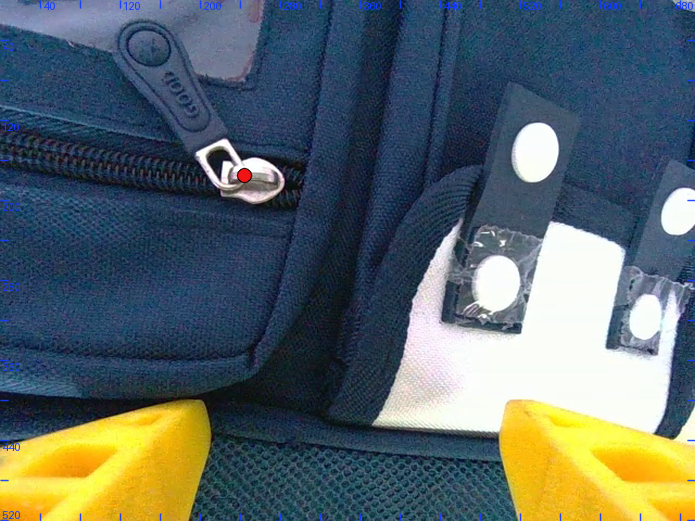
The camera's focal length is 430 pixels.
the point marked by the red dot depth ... 9 cm
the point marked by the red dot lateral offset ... left: 2 cm
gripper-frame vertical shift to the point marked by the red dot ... up: 4 cm
